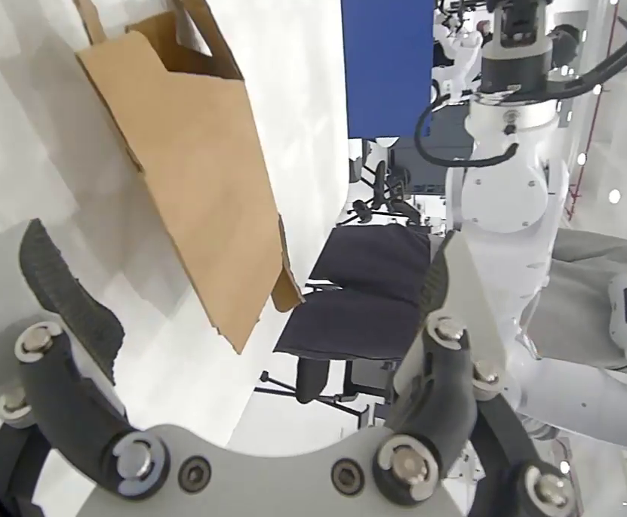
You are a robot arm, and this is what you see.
Query: Checking: how far is the carton at pixel <189, 155> from my camera right now (m)? A rough figure will do.
Result: 0.13
Query: Is the surface at <173, 38> more distant from the camera than 0.09 m?
Result: Yes
Query: What is the depth value of the surface at <448, 64> (m)? A rough figure will do.
Result: 2.15
Query: What's the range from the camera to the surface at <247, 378> (m)? A rough figure will do.
Result: 0.32
Query: Between the surface at <109, 262> and the carton at pixel <189, 155>, how far is it (m)? A rough figure will do.
Result: 0.07
Query: How far off is the surface at <247, 378> from the surface at <448, 64> (m)? A rough figure will do.
Result: 2.39
